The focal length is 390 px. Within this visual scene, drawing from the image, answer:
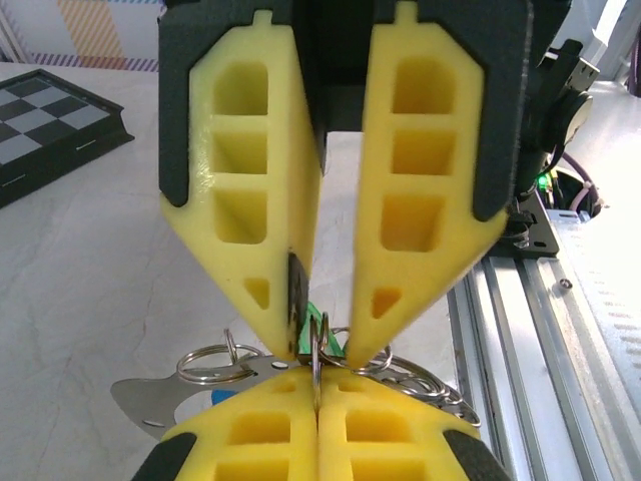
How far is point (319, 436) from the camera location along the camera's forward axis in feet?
0.208

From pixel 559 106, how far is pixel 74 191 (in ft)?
1.521

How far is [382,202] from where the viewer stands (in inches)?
2.71

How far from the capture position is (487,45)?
6.5 centimetres

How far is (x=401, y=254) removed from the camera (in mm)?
69

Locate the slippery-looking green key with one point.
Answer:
(316,321)

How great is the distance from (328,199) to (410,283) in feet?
1.124

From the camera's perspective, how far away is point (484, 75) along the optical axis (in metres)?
0.066

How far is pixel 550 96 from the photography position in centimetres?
30.4

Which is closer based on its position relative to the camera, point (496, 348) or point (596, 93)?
point (496, 348)

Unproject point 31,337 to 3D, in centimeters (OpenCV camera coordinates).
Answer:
(-21.5, 7.2, 29.5)

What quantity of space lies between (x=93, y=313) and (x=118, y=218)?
11.0 cm

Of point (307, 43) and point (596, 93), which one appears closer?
point (307, 43)

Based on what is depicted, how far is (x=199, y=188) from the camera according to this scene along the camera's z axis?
74 mm

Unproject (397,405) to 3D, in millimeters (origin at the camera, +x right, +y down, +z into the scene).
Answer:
(15, 30, 72)

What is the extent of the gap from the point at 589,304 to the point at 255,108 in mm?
346

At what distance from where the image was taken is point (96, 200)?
40.2 centimetres
